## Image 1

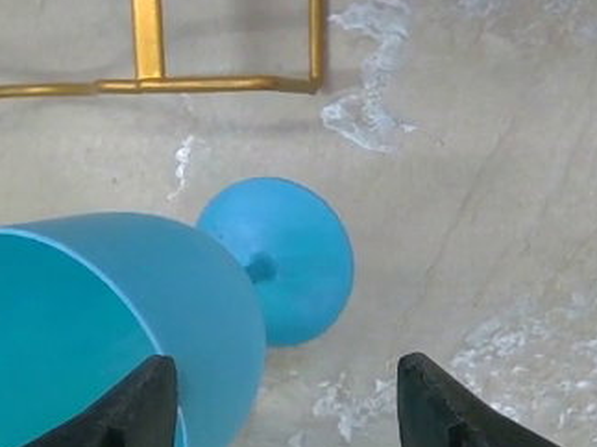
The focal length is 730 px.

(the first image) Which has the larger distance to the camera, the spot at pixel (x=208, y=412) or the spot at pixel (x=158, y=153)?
spot at pixel (x=158, y=153)
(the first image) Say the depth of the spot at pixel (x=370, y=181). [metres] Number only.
0.299
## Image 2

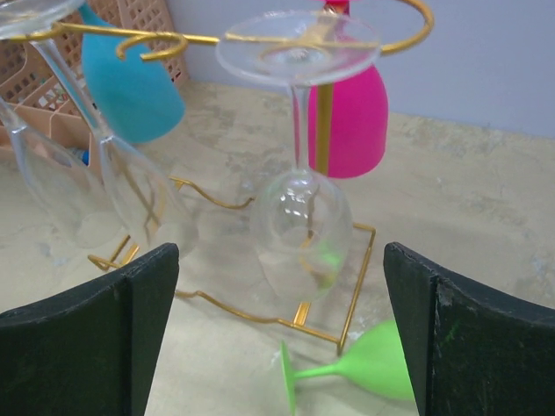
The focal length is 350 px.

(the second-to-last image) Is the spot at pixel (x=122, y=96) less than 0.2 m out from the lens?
No.
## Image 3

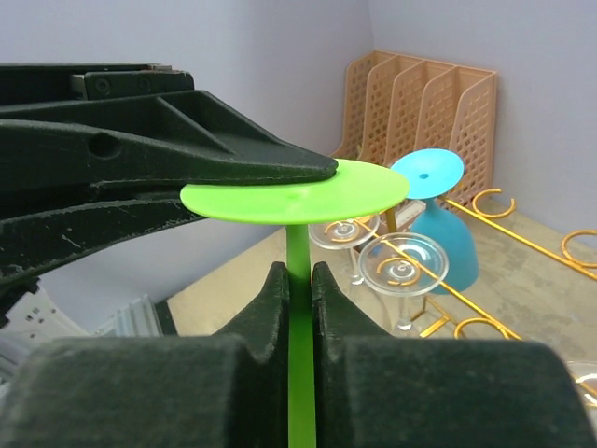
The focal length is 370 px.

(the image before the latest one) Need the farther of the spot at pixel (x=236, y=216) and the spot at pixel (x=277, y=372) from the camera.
spot at pixel (x=236, y=216)
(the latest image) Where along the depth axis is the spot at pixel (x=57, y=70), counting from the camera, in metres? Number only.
0.138
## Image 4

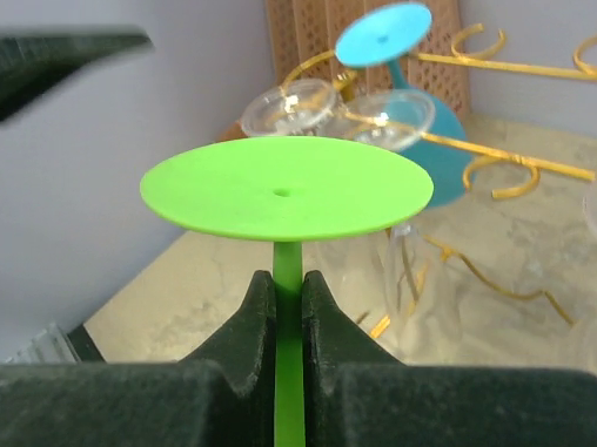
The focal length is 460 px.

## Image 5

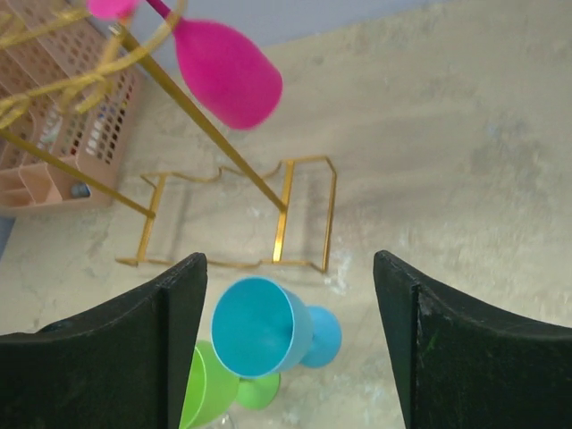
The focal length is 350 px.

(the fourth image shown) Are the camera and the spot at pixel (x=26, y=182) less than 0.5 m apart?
No.
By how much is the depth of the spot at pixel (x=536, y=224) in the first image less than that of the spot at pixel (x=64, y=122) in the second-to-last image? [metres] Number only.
0.414
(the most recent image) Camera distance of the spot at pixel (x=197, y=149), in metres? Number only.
0.639
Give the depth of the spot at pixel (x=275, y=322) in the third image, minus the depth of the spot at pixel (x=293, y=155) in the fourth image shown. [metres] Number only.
-0.055
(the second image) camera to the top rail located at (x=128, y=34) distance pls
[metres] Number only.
0.199
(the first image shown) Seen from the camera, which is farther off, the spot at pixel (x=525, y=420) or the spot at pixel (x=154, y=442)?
spot at pixel (x=525, y=420)
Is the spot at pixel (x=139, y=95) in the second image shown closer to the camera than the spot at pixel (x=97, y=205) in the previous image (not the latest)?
Yes.
